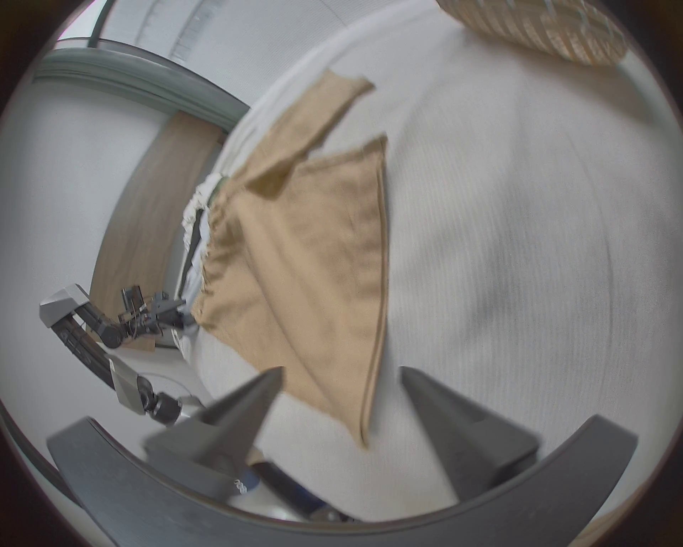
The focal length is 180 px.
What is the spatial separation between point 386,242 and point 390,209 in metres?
0.024

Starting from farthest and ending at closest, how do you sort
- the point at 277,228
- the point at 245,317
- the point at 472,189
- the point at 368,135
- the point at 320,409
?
1. the point at 245,317
2. the point at 277,228
3. the point at 368,135
4. the point at 320,409
5. the point at 472,189

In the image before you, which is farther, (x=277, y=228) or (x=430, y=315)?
(x=277, y=228)

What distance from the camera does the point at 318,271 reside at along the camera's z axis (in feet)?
0.490

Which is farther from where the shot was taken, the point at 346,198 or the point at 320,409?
the point at 346,198

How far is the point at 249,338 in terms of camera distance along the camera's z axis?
0.214 m

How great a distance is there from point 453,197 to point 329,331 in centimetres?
11.7

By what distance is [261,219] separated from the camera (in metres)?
0.207

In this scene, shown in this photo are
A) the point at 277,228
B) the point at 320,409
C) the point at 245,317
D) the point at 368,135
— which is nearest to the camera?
the point at 320,409

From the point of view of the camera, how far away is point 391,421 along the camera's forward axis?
0.090 meters

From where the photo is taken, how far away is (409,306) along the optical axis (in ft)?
0.328

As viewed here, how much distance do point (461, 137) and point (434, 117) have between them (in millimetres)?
34

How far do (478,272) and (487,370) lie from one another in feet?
0.158

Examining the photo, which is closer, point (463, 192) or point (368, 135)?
point (463, 192)

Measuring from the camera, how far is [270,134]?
0.307m

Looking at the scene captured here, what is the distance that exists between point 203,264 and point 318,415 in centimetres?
38.1

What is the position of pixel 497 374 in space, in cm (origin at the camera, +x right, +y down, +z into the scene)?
(7.4, 4.7, 6.3)

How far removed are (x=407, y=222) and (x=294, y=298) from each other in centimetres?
10.5

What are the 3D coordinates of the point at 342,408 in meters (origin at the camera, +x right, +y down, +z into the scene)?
(0.001, 0.086, 0.102)

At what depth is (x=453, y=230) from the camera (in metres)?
0.090

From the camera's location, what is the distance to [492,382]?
64mm

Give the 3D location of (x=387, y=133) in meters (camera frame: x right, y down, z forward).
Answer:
(0.042, -0.124, 0.134)

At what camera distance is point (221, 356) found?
266mm
